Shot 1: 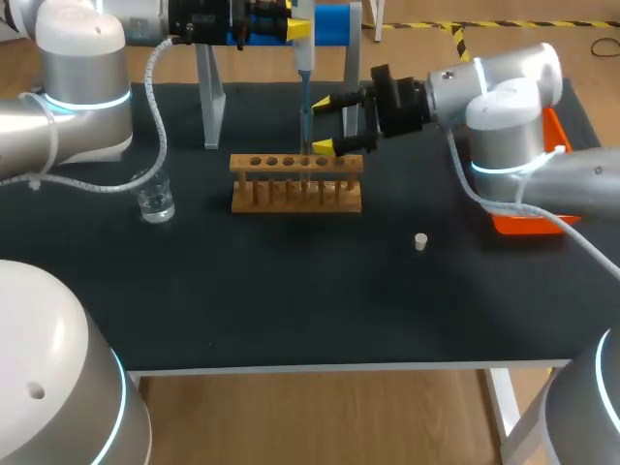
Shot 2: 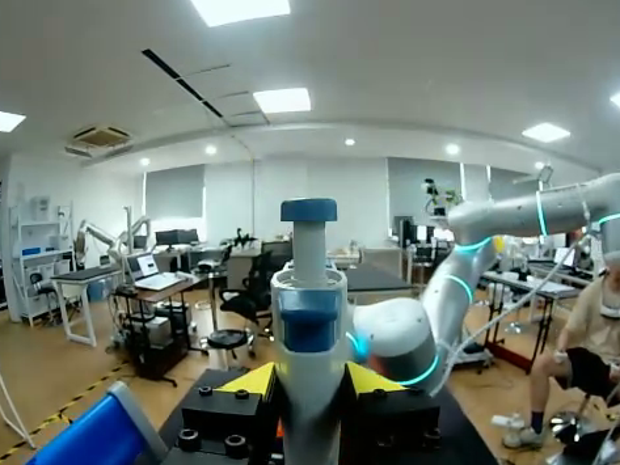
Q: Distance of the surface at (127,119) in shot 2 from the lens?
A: around 2.8m
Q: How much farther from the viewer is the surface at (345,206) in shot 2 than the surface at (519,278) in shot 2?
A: around 3.4m
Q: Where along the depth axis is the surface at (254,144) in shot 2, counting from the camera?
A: around 4.5m
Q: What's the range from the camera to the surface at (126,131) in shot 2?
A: around 3.1m
